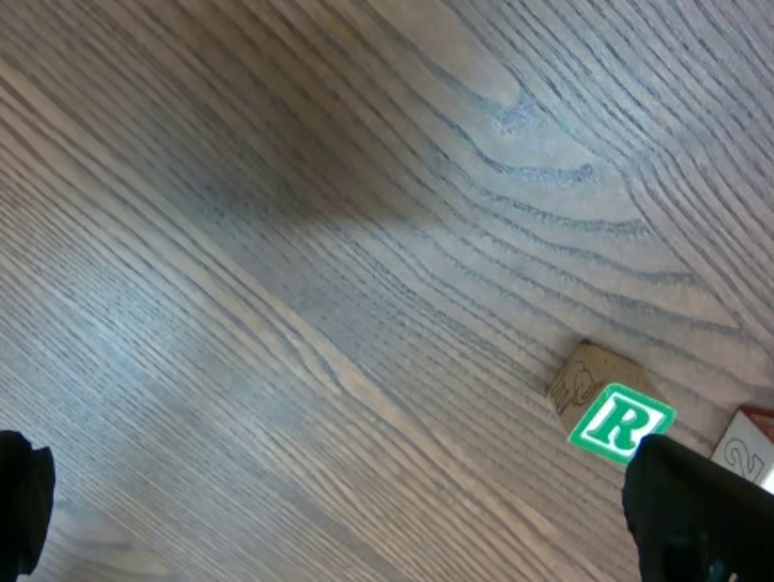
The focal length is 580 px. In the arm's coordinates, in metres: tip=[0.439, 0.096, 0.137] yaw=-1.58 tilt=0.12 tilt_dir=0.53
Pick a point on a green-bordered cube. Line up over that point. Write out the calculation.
Green-bordered cube: pixel (610, 406)
Going straight down, the gripper lands at: (339, 222)
Gap right in the picture: about 0.104 m
Gap up in the picture: about -0.058 m
Picture right, in the arm's axes = (cos(yaw), sin(yaw)) = (cos(-1.58), sin(-1.58)) = (-0.009, -1.000)
Picture up, in the arm's axes = (-sin(yaw), cos(yaw)) = (1.000, -0.009)
Move = gap right * picture right + gap up * picture up = 0.104 * (-0.009, -1.000) + (-0.058) * (1.000, -0.009) = (-0.059, -0.103) m
Goal = tip + move = (0.439, 0.096) + (-0.059, -0.103) = (0.380, -0.007) m
Length of the move = sqrt((-0.059)^2 + (-0.103)^2) = 0.119 m
Lined up already (within 0.02 m)? 0.119 >= 0.02, so no
